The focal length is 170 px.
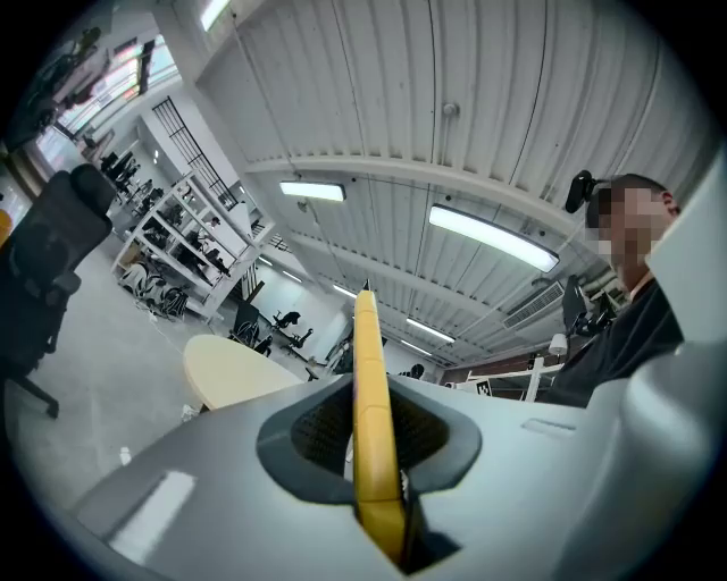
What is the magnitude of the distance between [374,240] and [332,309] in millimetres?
3572

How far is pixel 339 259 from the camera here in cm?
416.6

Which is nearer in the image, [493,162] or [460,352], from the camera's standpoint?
[493,162]

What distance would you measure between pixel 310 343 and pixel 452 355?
16.256ft

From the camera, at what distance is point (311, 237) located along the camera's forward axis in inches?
156.54

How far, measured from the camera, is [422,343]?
565.3cm

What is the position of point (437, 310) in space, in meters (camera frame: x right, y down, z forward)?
(1.704, 0.471, 3.644)

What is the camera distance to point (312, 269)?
5.38m

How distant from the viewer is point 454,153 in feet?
3.70

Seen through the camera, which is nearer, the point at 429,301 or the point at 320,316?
the point at 429,301

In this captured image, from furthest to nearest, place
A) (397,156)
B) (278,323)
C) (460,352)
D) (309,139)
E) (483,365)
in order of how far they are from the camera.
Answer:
(278,323) > (460,352) > (483,365) > (309,139) > (397,156)

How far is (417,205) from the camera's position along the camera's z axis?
182.4 cm

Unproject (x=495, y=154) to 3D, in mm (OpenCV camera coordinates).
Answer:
(1064, -1075, 936)

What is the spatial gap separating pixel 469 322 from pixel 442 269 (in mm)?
1675

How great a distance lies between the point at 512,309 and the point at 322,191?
327.8cm

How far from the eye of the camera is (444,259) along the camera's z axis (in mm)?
2282

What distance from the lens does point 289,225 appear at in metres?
4.02
